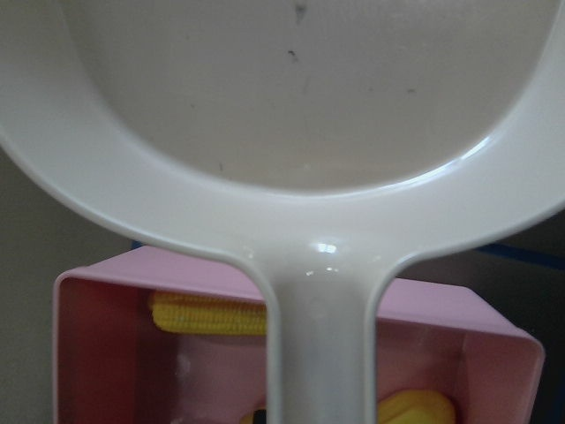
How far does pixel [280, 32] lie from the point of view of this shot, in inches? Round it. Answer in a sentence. From the lens, pixel [280, 32] is about 7 inches away.
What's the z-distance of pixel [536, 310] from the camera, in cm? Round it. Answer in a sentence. The z-distance from the camera to pixel [536, 310] is 35 centimetres.
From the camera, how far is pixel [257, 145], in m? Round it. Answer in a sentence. Measured from the camera, pixel [257, 145] is 0.17 metres away.
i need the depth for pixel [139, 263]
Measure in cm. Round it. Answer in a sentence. In camera coordinates, pixel [139, 263] has a depth of 34 centimetres.
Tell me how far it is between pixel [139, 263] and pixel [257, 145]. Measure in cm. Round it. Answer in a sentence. The vector from pixel [139, 263] to pixel [257, 145] has a length of 21 centimetres.
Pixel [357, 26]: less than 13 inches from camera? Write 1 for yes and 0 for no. 1
